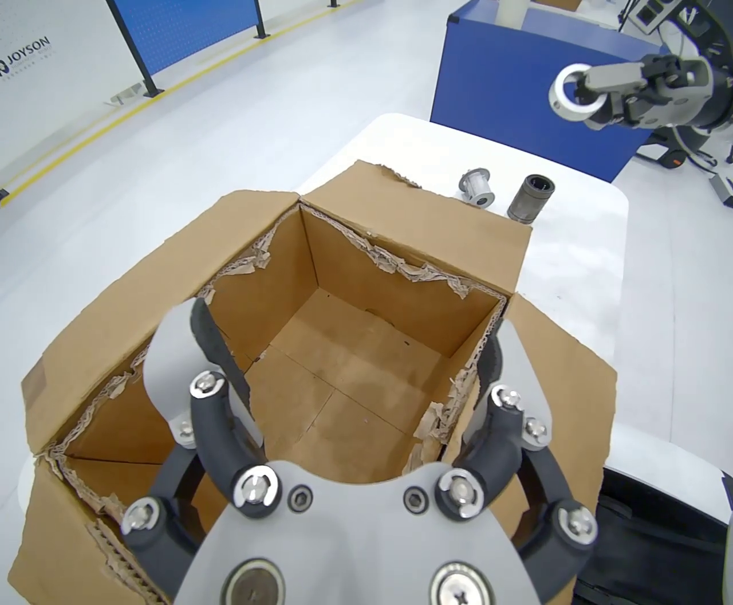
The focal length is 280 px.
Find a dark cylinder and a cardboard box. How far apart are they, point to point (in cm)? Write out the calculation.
Dark cylinder: pixel (538, 188), depth ~ 47.2 cm
Cardboard box: pixel (357, 299), depth ~ 38.1 cm
Difference in the image plane ~ 38.0 cm
Depth difference = 47.2 - 38.1 = 9.1 cm
Total distance = sqrt(difference in the image plane**2 + depth difference**2) = sqrt(38.0**2 + 9.1**2) = 39.1 cm
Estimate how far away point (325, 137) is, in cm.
183.9
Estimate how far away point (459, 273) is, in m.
0.246
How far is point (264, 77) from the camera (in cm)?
235.4
